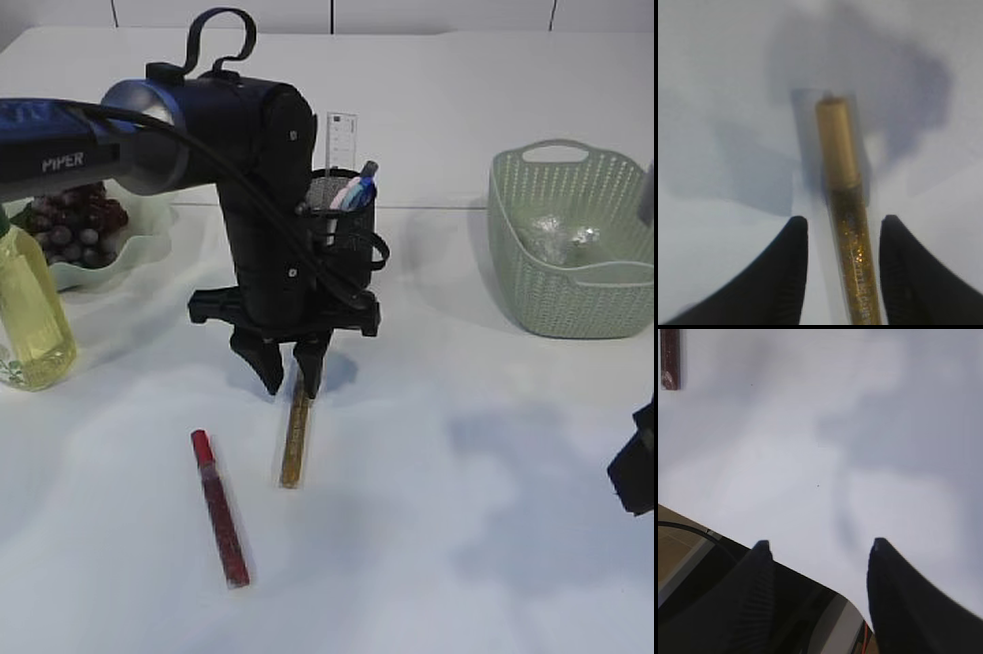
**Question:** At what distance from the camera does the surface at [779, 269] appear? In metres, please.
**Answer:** 0.08 m

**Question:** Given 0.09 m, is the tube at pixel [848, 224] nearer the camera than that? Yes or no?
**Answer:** No

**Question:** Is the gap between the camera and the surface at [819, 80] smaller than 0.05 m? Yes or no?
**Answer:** No

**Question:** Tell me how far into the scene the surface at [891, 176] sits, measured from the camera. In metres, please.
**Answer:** 0.13 m

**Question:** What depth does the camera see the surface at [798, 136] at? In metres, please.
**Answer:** 0.12 m

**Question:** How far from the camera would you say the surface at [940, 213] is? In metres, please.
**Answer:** 0.14 m

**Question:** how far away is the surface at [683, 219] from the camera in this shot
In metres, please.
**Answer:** 0.13 m

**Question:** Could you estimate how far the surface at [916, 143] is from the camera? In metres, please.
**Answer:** 0.13 m

